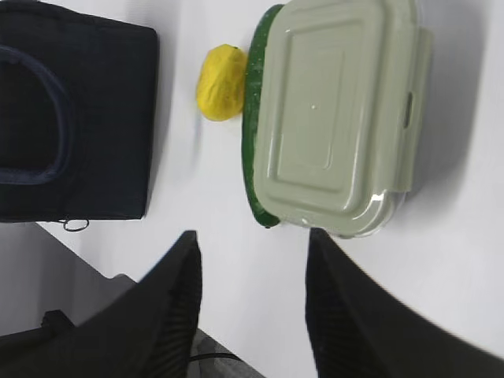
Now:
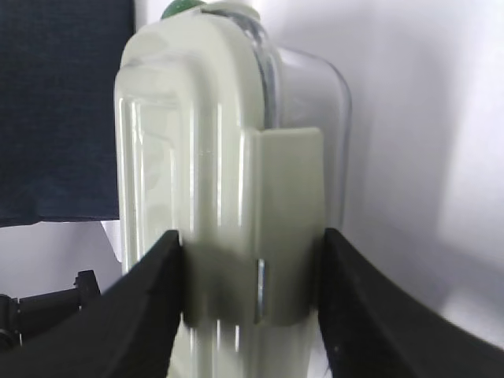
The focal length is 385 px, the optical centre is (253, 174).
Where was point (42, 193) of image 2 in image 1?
[88, 189]
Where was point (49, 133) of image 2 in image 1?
[103, 136]
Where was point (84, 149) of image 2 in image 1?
[126, 153]
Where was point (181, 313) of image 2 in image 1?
on the gripper
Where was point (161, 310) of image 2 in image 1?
on the gripper
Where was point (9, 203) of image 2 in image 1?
[62, 196]
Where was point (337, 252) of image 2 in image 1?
on the gripper
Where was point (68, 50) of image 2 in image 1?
[124, 74]
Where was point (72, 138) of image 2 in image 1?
[119, 143]
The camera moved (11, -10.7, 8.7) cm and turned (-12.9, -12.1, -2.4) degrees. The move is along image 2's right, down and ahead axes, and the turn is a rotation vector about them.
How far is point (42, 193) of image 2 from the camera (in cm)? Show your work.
In image 1: (88, 189)
Lens distortion: small
Corrected for the turn = (88, 189) rotated by (12.9, 12.1, 2.4) degrees = (177, 98)
Parallax in x = 177 - 42 = 135 px
Pixels from centre = 177 - 253 = -76 px
Depth = (focal length * move right - pixels from centre * move ahead) / parallax = (385 * 11 - (-76) * 8.7) / 135 = (4235 - (-661.2)) / 135 = 4896.2 / 135 = 36.3 cm
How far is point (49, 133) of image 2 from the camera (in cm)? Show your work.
In image 1: (103, 136)
Lens distortion: small
Corrected for the turn = (103, 136) rotated by (12.9, 12.1, 2.4) degrees = (190, 45)
Parallax in x = 190 - 49 = 141 px
Pixels from centre = 190 - 253 = -63 px
Depth = (focal length * move right - pixels from centre * move ahead) / parallax = (385 * 11 - (-63) * 8.7) / 141 = (4235 - (-548.1)) / 141 = 4783.1 / 141 = 33.9 cm
